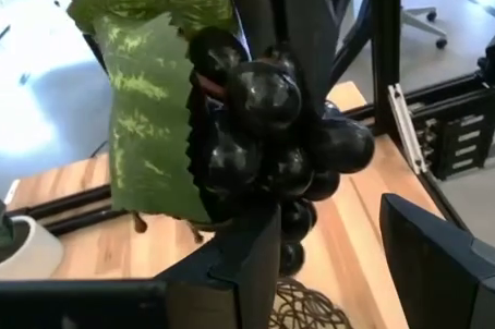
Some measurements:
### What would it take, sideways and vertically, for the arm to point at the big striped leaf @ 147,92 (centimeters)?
4.7 cm to the left and 3.9 cm up should do it.

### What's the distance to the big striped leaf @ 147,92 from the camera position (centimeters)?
8.7 cm from the camera.

